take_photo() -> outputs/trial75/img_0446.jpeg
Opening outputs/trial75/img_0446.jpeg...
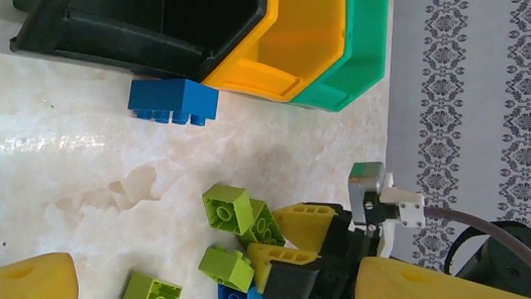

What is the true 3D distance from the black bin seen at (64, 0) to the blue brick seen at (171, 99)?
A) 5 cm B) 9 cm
B

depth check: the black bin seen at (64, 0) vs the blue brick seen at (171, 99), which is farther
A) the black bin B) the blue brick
B

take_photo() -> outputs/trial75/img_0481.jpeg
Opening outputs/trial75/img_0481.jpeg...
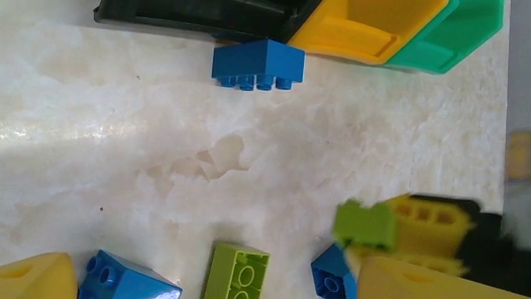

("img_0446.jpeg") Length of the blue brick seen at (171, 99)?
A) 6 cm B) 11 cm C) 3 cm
A

